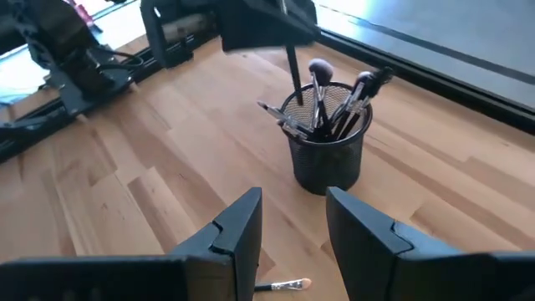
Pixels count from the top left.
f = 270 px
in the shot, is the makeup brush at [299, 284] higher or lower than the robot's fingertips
lower
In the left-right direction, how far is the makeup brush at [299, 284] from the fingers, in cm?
1.6 cm right
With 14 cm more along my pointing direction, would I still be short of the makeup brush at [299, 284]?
no
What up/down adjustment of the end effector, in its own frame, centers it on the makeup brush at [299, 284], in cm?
15.9 cm down
